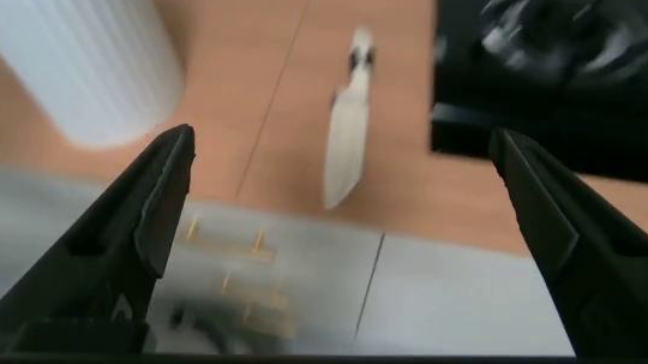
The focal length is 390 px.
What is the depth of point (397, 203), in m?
0.39
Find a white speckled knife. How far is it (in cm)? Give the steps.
Position in the image: (346, 149)
Edges: (331, 116), (367, 120)
Size in the image = √((367 − 331)² + (120 − 116)²) = 36 px
Physical size ≈ 4.0 cm
Distance = focal length × physical size / size in the image = 390 × 4.0 / 36 = 43.3 cm
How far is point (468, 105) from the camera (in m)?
0.46
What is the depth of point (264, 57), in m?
0.52
